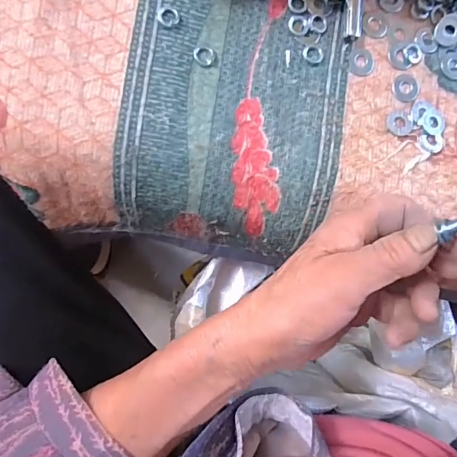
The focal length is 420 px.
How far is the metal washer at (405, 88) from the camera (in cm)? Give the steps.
Endpoints: (405, 73), (405, 103)
Real size ≈ 2.0 cm
Size in pixels = 103 − 73 = 30 px
Distance = focal length × real size ÷ size in pixels = 420 × 2.0 ÷ 30 = 28.0 cm
